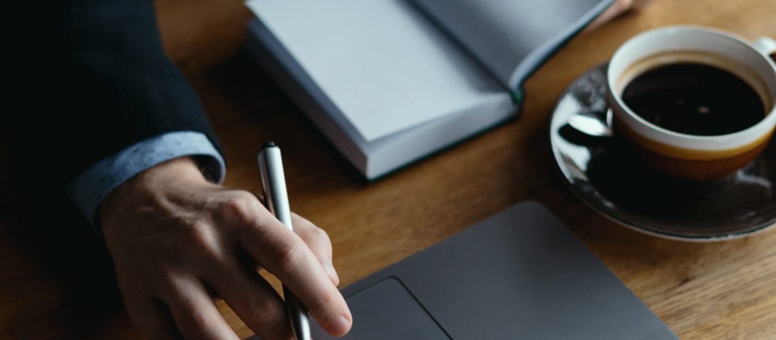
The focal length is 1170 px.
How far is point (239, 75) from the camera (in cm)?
72.3
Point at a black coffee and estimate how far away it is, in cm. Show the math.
Position in the image: (693, 100)
Edge pixels: (624, 90), (764, 107)
Apparent span = √((764 − 624)² + (107 − 90)²) = 141 px
Real span ≈ 7.7 cm
Depth = focal length × real span ÷ apparent span = 1170 × 7.7 ÷ 141 = 63.9 cm
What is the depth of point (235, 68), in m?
0.73
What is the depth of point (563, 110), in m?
0.68
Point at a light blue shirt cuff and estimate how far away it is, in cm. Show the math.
Position in the image: (138, 163)
Edge pixels: (67, 193), (211, 143)
Apparent span = √((211 − 67)² + (193 − 143)²) = 152 px
Real span ≈ 8.2 cm
Depth = focal length × real span ÷ apparent span = 1170 × 8.2 ÷ 152 = 63.1 cm
